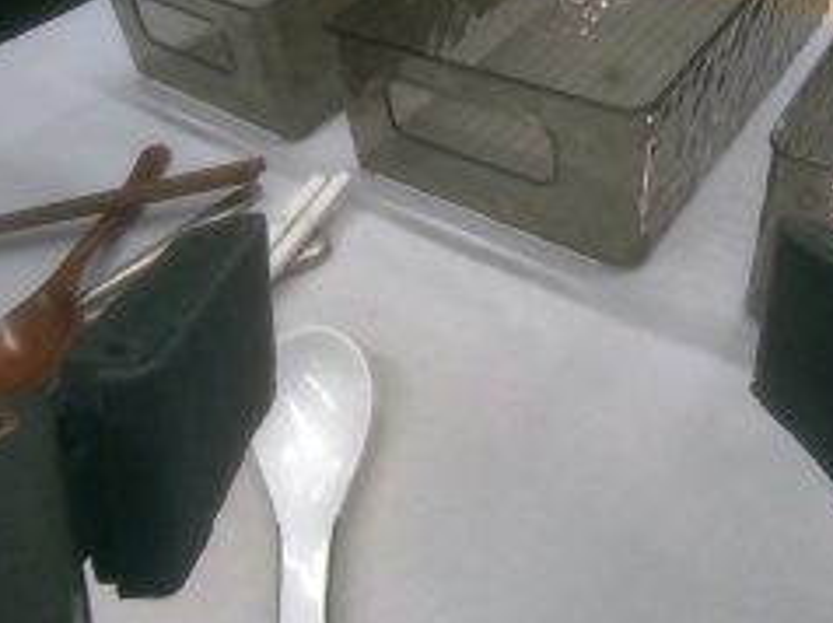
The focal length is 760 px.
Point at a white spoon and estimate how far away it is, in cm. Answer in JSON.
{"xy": [309, 435], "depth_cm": 25.2}
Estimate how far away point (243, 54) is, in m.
0.378
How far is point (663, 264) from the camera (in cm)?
30.4
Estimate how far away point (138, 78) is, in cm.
46.9
